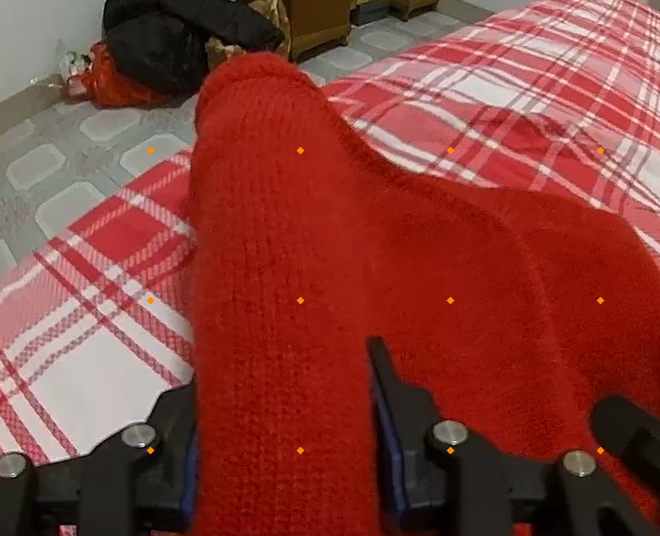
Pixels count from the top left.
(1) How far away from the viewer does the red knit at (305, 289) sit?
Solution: 0.097 m.
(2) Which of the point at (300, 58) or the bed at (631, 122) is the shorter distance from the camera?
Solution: The bed at (631, 122).
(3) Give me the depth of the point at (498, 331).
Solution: 0.136 m.
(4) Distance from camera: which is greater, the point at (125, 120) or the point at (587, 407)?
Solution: The point at (125, 120).
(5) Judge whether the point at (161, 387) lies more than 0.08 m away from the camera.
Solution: Yes.
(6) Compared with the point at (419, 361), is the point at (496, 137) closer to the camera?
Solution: No.
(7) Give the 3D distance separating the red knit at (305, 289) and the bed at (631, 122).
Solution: 0.351 m.
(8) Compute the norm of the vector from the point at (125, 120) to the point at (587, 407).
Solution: 1.400 m.
